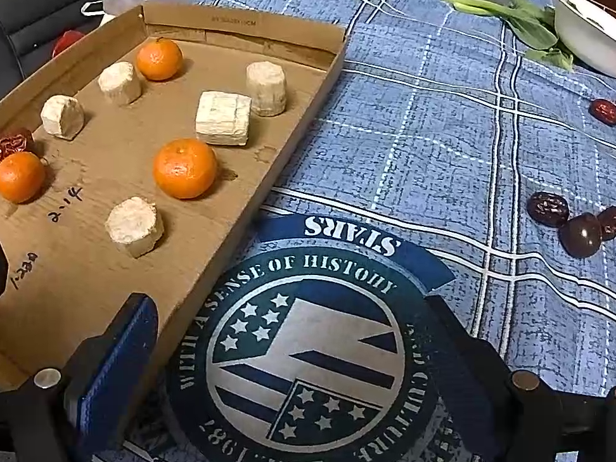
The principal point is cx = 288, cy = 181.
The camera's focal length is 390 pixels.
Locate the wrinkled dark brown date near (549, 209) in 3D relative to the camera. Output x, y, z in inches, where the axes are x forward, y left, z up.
(7.4, -6.0, -0.4)
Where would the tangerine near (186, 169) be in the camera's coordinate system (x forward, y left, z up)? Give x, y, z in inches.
(7.8, 2.0, 0.5)
